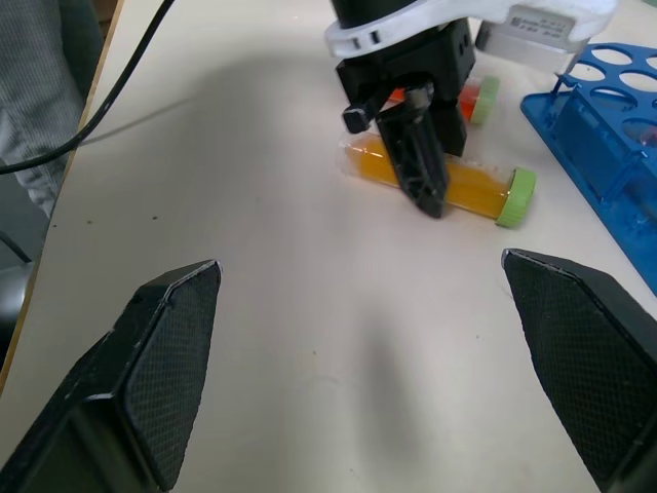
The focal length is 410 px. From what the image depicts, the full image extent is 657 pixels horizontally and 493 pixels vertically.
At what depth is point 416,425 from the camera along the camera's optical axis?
0.17 metres

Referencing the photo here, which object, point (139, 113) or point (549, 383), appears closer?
point (549, 383)

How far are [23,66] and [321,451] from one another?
0.61 m

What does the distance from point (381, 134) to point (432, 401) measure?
0.13 m

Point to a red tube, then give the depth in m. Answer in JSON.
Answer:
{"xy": [475, 100], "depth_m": 0.280}

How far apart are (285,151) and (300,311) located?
120mm

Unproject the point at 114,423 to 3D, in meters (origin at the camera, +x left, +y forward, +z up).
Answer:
(0.029, 0.056, -0.025)

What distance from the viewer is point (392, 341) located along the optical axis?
18.7 cm

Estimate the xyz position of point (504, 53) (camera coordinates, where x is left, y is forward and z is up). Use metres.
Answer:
(-0.081, 0.180, 0.086)

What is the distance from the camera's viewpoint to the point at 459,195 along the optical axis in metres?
0.23

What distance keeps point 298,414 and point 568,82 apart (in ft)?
0.86

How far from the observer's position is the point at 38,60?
52.4cm

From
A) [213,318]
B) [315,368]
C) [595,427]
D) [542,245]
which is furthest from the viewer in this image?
[542,245]

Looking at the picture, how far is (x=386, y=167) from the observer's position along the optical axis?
0.804 ft

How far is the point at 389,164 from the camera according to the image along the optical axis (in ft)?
0.80

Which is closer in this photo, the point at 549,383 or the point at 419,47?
the point at 549,383

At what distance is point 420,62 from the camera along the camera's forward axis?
183 millimetres

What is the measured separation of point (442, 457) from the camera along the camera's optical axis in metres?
0.16
